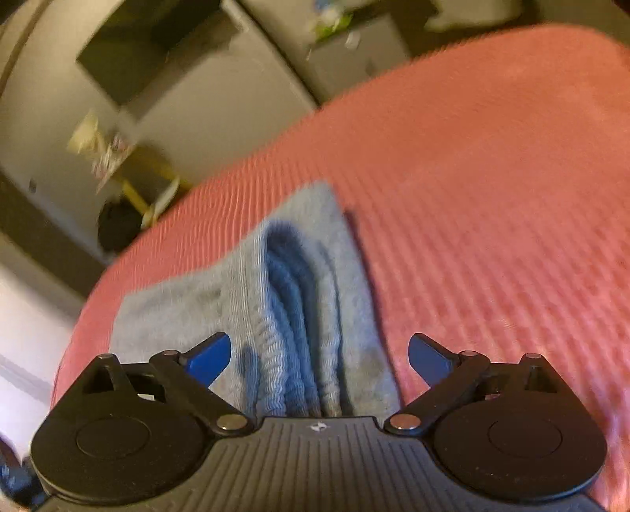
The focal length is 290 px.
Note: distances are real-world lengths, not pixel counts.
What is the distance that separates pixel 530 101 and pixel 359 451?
362mm

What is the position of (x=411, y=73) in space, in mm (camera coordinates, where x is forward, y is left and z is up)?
(374, -151, 307)

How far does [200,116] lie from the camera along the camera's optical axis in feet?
5.316

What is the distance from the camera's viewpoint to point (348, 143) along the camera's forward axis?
348 mm

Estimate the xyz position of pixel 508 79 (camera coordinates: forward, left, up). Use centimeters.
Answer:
(25.5, -24.4, 23.8)

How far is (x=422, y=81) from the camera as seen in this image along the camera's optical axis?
34.4 centimetres

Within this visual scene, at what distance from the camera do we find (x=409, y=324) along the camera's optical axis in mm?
186

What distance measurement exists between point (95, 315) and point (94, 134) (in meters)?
1.434

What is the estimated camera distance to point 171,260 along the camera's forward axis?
47.4 centimetres

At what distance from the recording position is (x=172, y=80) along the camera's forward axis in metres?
1.406

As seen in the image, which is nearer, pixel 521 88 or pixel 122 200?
pixel 521 88

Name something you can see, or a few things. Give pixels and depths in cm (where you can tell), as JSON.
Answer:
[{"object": "yellow-legged side table", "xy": [130, 185]}, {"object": "pants", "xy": [299, 299]}, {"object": "bedspread", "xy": [492, 177], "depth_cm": 20.9}]

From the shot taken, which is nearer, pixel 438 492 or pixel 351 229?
pixel 438 492

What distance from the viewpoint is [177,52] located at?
4.186 ft

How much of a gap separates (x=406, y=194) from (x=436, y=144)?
0.075 meters

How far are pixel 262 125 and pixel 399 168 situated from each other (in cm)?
170.7

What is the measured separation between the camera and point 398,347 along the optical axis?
180mm

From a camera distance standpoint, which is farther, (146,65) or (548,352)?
(146,65)
